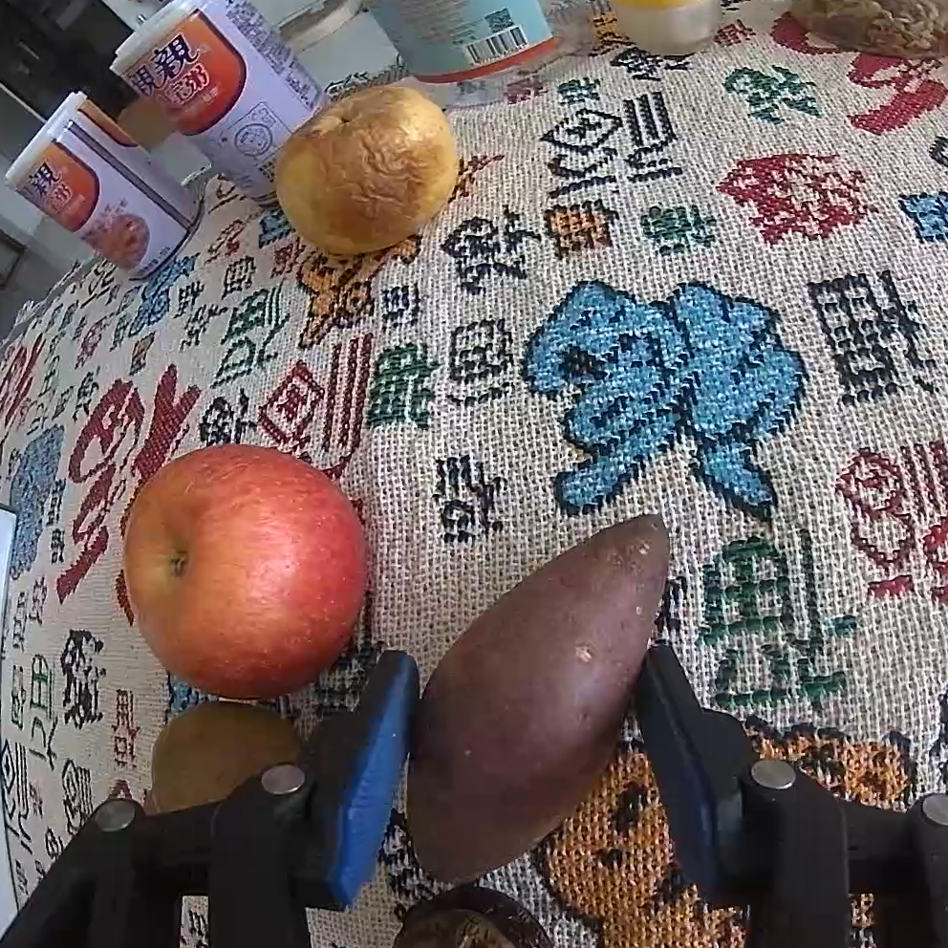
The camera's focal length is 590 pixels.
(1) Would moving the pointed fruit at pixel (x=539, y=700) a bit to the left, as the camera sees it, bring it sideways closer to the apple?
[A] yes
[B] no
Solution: A
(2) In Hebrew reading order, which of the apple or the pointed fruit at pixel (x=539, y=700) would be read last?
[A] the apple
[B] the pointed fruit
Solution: A
